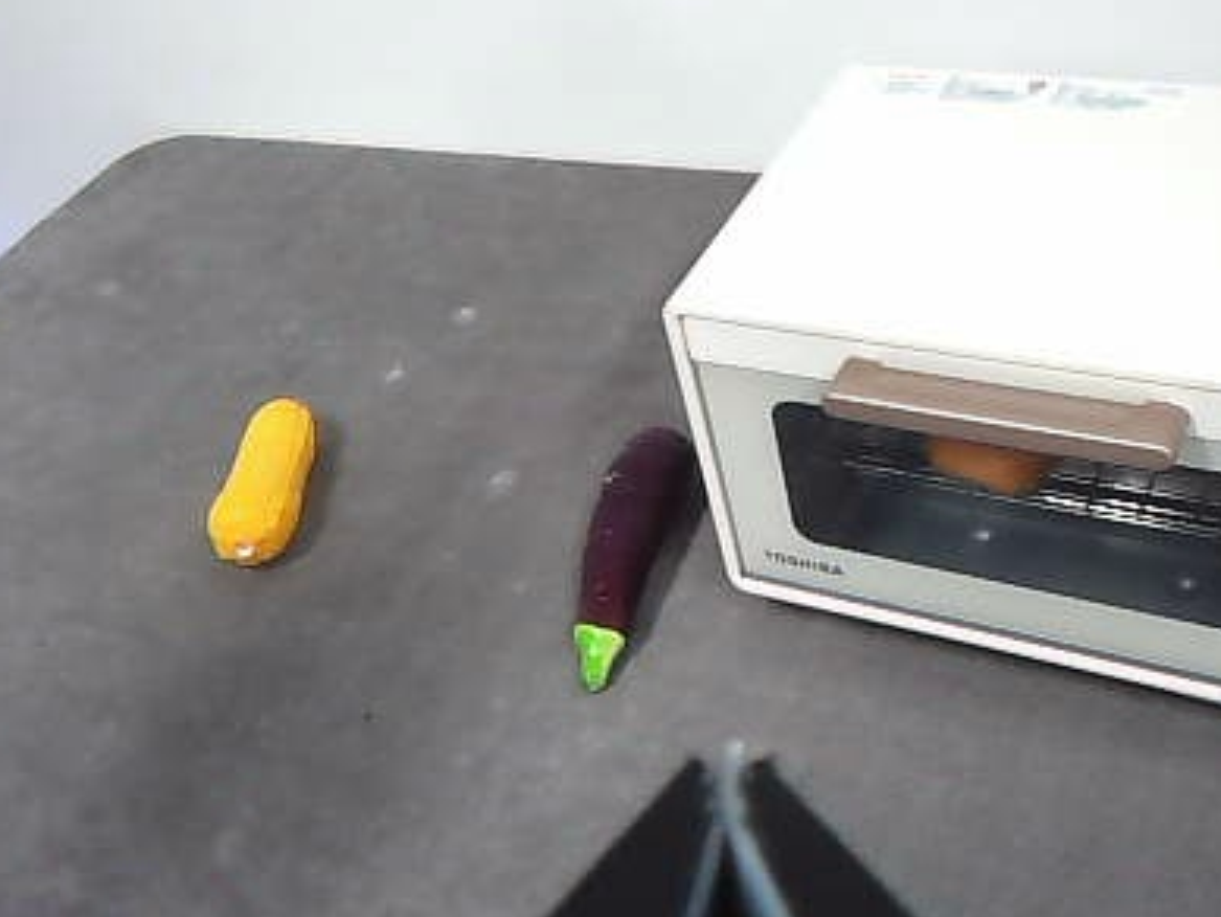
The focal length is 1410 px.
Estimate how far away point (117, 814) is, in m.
0.69
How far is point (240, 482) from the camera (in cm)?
79.8
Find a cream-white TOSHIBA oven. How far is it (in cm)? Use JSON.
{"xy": [1210, 394], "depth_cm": 50.5}
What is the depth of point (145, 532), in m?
0.83
